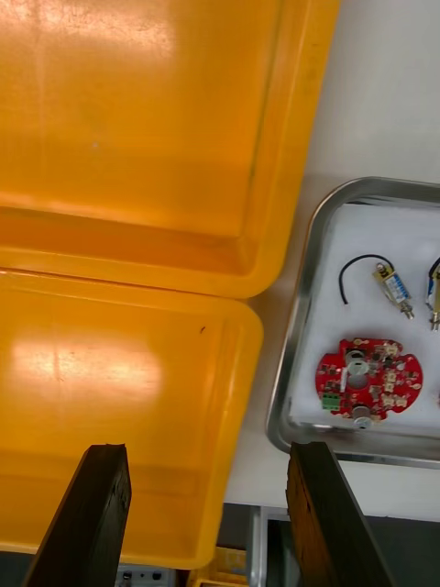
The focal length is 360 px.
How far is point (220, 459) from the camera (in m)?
0.300
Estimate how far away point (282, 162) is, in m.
0.196
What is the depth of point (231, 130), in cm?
25.0
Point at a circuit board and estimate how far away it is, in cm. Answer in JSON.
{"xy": [371, 380], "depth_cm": 32.0}
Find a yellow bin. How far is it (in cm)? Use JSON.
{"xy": [188, 145], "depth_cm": 25.5}
